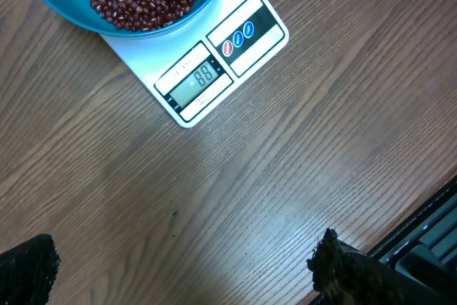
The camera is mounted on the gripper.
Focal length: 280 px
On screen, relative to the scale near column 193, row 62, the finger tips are lower.
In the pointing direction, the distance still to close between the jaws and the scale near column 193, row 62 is 22.5 cm.
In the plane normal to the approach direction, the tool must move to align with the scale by 0.2 cm right and 3.2 cm up.
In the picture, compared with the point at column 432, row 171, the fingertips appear lower.
